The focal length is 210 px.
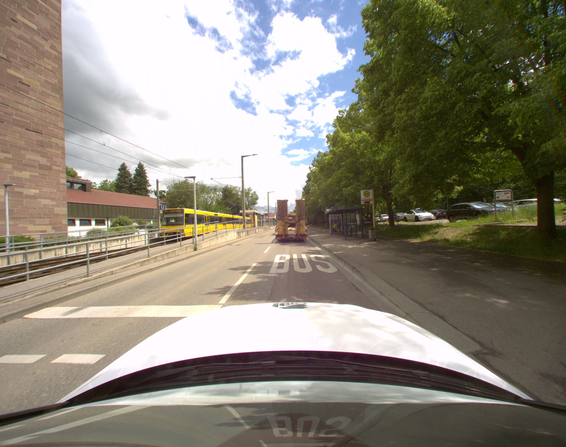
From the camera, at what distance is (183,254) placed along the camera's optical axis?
1025 cm

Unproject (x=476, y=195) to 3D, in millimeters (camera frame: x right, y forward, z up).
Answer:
(28670, 32060, 4076)

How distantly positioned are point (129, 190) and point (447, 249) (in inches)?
2372

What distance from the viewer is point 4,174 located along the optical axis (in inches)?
658

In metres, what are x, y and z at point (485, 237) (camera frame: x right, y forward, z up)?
(9.04, 9.62, -0.68)

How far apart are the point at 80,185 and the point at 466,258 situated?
143 feet

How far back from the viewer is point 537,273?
188 inches

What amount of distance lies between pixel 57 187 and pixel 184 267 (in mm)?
22043

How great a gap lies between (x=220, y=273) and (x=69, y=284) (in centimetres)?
349

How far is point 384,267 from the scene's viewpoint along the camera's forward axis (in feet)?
20.4

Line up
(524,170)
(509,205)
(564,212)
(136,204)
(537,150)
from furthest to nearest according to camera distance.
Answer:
(136,204), (509,205), (564,212), (524,170), (537,150)

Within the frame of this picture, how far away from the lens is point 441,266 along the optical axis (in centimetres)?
599

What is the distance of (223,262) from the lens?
840cm

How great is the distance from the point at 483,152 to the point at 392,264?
3985 millimetres

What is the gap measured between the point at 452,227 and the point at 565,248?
7138 mm

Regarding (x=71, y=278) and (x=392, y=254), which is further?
(x=392, y=254)

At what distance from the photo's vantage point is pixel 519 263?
5.82m

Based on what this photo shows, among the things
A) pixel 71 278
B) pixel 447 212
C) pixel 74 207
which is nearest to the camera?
pixel 71 278

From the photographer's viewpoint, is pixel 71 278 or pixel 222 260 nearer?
pixel 71 278

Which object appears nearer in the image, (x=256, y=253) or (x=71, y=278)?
(x=71, y=278)

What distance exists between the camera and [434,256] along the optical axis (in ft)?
24.3

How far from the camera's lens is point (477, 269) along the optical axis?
555 cm

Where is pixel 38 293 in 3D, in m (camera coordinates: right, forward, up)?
(-5.22, 4.45, -1.48)
